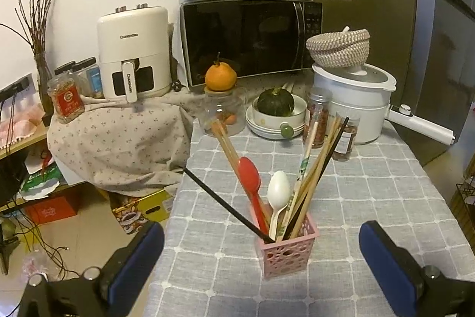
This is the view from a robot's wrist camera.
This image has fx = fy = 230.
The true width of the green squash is 9.6 cm.
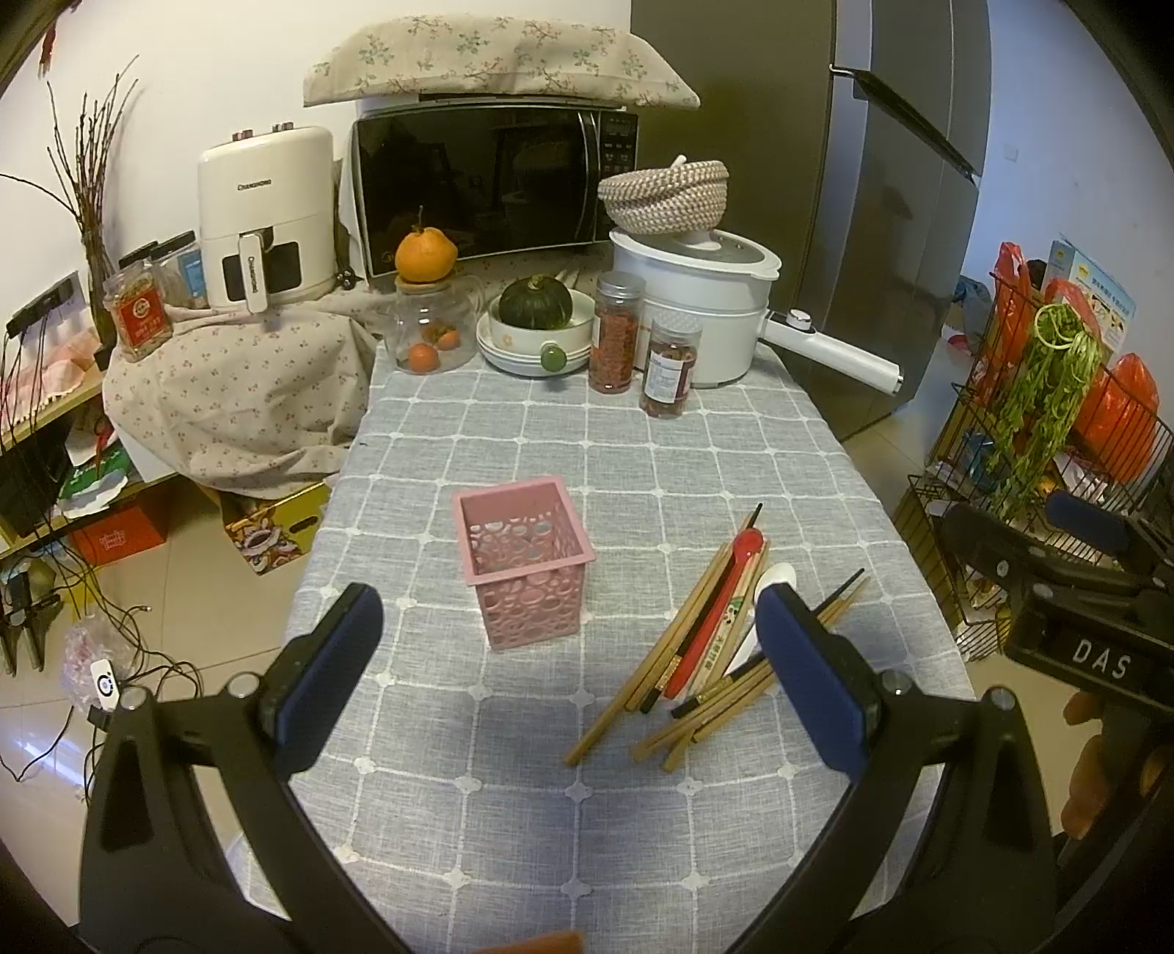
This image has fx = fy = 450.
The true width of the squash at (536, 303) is 9.7 cm.
